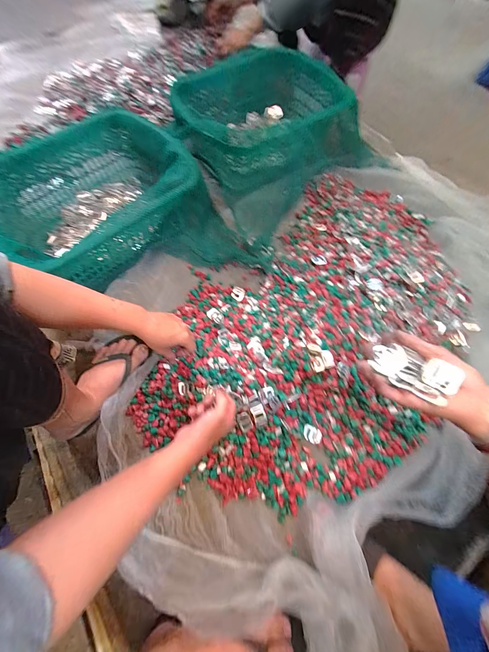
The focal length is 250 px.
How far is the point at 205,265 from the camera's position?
2.157ft

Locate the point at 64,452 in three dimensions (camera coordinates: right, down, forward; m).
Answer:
(-0.355, 0.249, 0.484)

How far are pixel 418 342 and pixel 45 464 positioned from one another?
2.197ft

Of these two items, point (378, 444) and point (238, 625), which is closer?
point (238, 625)

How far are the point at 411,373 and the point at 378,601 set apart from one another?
309mm

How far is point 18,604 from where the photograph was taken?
6.78 inches

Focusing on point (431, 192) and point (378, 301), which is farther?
point (431, 192)

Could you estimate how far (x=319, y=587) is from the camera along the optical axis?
34.8cm

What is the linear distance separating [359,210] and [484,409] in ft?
1.916

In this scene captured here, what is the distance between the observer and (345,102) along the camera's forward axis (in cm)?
72.3

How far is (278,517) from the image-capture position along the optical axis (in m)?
0.449

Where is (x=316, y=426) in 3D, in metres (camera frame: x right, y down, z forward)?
(0.145, 0.203, 0.496)

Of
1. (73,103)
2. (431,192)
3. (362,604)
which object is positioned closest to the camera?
(362,604)

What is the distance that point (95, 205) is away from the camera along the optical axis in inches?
27.05

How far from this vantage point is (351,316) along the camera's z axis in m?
0.545

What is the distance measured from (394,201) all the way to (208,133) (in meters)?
0.566

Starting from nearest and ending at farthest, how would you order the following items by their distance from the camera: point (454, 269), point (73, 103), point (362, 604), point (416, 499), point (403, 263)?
point (362, 604) → point (416, 499) → point (403, 263) → point (454, 269) → point (73, 103)

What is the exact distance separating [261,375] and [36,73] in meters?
1.403

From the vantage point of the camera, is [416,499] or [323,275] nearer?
[416,499]

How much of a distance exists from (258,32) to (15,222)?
3.759ft

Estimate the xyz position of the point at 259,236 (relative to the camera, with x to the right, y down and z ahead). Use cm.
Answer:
(4.1, -25.0, 68.7)

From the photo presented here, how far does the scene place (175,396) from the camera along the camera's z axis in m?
0.493

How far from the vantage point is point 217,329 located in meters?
0.545
